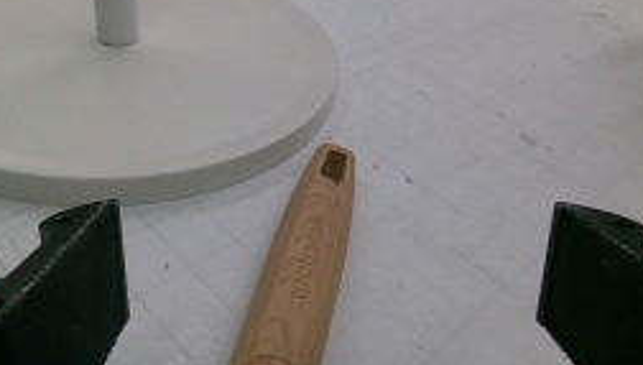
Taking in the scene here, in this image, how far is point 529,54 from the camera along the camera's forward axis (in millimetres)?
345

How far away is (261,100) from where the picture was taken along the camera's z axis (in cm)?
23.9

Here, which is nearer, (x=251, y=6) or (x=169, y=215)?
(x=169, y=215)

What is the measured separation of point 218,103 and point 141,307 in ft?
0.331

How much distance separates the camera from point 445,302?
0.184 meters

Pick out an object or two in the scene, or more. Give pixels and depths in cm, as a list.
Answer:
- strainer [294,299]: 15.0 cm
- stand [98,80]: 23.2 cm

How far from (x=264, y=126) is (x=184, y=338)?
9.8cm

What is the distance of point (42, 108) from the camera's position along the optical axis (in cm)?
21.1

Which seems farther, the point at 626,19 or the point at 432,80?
the point at 626,19

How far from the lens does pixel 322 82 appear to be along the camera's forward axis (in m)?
0.259

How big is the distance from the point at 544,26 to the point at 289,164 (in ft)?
0.806

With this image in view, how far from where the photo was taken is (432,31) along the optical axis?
35.0cm

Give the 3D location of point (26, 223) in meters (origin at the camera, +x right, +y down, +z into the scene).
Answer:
(-0.099, 0.014, 0.179)

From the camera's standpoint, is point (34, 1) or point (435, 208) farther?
point (34, 1)

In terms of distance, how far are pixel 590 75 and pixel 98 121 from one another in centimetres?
27.6

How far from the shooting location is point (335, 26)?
0.334 meters

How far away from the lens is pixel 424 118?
0.270m

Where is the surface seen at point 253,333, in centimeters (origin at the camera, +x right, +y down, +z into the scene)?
(-1.8, 3.9, 14.1)
